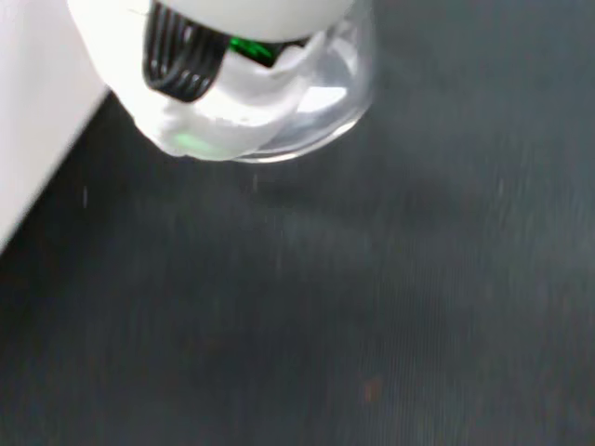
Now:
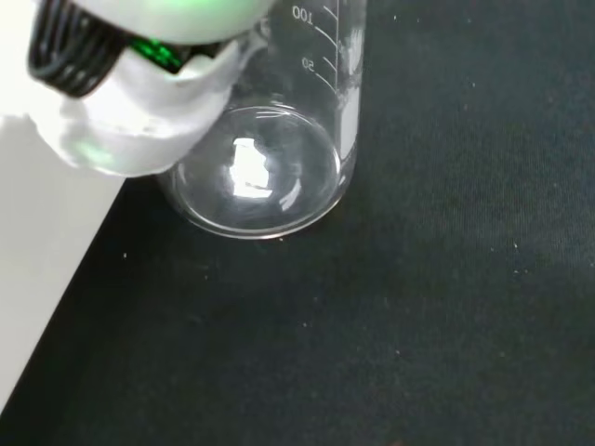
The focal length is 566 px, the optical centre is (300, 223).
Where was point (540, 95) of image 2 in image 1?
[523, 48]
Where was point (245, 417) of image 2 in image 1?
[212, 350]
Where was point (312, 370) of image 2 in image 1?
[286, 303]
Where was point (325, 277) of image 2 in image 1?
[302, 214]
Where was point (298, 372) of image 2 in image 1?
[271, 305]
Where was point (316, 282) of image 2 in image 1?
[292, 218]
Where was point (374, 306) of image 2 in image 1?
[353, 241]
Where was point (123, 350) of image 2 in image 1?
[77, 285]
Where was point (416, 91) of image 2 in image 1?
[396, 44]
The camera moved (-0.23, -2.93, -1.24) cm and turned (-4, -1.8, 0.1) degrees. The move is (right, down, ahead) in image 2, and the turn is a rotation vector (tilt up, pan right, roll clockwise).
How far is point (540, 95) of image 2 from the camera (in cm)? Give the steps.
Match in image 1: (523, 48)
Lens distortion: small
Without the rotation = (523, 48) rotated by (4, 1.8, -0.1) degrees = (549, 1)
Parallax in y = 1 − 95 = -94 px
Pixels from centre = 1 − 223 = -222 px
Depth = (focal length × move down − pixels from centre × move ahead) ÷ parallax = (566 × (-2.93) − (-222) × (-1.24)) ÷ (-94) = (-1658.38 − 275.28) ÷ (-94) = -1933.66 ÷ (-94) = 20.6 cm
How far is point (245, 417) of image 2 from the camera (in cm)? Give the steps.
Match in image 1: (212, 350)
Lens distortion: small
Without the rotation = (212, 350) rotated by (4, 1.8, -0.1) degrees = (231, 309)
Parallax in y = 309 − 417 = -108 px
Pixels from centre = 309 − 223 = 86 px
Depth = (focal length × move down − pixels from centre × move ahead) ÷ parallax = (566 × (-2.93) − 86 × (-1.24)) ÷ (-108) = (-1658.38 − (-106.64)) ÷ (-108) = -1551.74 ÷ (-108) = 14.4 cm
